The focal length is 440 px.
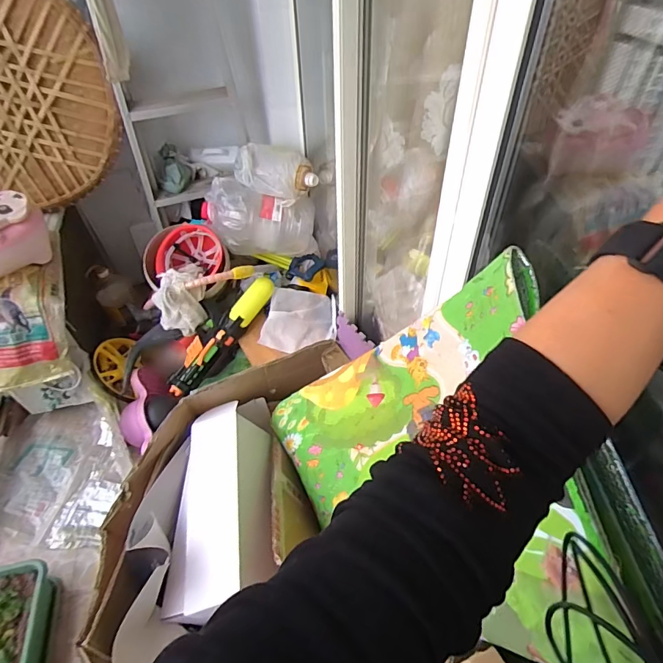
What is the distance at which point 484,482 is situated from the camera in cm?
22.0

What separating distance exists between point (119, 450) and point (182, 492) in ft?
2.448

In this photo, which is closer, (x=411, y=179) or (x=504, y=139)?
(x=504, y=139)

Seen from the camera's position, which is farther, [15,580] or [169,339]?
[169,339]

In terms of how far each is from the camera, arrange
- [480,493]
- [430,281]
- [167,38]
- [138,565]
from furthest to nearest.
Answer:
[167,38]
[430,281]
[138,565]
[480,493]

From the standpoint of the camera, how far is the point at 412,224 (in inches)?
39.31

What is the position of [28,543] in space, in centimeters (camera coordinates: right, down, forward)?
(-92.6, 64.8, 134.0)

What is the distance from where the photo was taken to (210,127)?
1683 mm

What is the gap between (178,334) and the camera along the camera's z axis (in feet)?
5.179

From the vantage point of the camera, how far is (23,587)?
1168mm

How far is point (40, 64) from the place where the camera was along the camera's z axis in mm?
1428

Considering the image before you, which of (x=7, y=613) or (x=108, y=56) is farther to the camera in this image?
(x=108, y=56)

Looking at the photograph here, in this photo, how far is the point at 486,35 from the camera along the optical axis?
59.9cm

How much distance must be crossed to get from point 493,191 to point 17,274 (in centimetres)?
137.9

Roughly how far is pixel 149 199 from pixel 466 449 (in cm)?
181.3

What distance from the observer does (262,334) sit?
5.340ft

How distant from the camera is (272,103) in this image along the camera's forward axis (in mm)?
1697

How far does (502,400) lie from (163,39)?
5.432 ft

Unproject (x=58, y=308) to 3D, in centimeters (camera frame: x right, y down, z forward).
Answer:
(-81.8, -6.9, 131.1)

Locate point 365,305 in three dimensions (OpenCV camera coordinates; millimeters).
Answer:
(118, -90, 1519)

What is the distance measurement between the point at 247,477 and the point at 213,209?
1.042m

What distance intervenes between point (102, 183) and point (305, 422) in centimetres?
134.0

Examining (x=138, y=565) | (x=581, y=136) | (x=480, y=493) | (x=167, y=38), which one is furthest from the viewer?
(x=167, y=38)
